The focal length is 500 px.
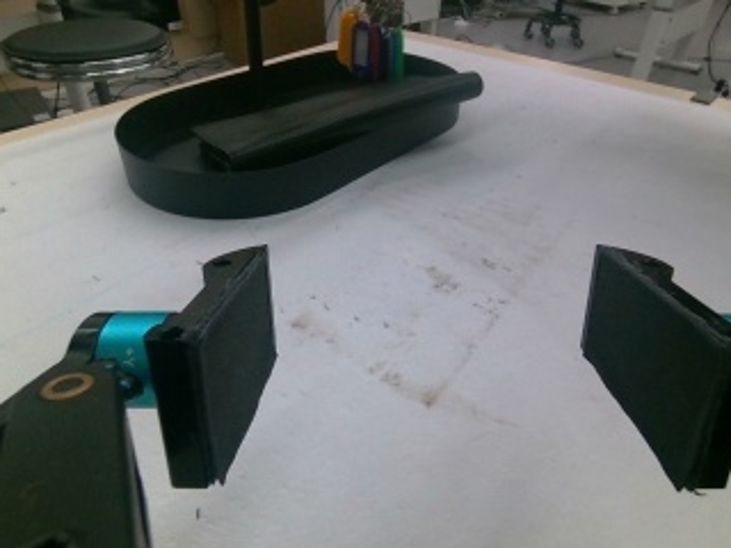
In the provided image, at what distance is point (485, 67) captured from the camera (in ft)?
1.825

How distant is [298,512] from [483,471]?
0.064 m

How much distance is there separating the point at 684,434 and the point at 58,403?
0.091m

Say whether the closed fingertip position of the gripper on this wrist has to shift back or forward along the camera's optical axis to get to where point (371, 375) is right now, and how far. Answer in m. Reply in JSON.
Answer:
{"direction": "forward", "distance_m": 0.091}

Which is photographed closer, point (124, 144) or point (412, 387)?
point (412, 387)

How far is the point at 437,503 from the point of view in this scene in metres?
0.162

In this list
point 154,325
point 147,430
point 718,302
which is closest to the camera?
point 154,325

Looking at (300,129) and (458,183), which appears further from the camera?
(458,183)

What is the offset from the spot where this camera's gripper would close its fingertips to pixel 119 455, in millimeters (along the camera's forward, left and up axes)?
(-57, 42, -13)

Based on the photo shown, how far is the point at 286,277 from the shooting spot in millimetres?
254

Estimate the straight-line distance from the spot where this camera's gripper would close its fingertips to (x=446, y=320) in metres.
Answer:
0.121

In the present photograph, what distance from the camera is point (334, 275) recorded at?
256 mm

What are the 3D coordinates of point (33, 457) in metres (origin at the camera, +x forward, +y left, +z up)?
(0.056, 0.037, -0.020)

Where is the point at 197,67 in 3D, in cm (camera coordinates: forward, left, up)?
(251.9, 84.1, 104.0)

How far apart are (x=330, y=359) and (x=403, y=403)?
3.7 centimetres

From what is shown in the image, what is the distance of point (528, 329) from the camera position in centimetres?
22.6

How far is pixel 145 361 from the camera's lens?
0.263 feet

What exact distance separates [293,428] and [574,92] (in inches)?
18.04

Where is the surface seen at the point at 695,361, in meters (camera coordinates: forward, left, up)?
(0.073, -0.050, -0.013)

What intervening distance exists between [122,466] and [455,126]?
40.1 centimetres

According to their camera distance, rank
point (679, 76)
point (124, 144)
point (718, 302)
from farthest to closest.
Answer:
point (679, 76) > point (124, 144) > point (718, 302)

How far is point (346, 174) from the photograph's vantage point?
1.058ft

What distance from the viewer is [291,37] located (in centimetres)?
242.3

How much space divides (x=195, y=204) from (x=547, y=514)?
0.771 ft

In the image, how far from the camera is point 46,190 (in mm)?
318

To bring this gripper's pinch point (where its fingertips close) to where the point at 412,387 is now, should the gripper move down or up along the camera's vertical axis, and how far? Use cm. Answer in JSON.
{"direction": "down", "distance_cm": 3.8}

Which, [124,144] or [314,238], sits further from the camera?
[124,144]
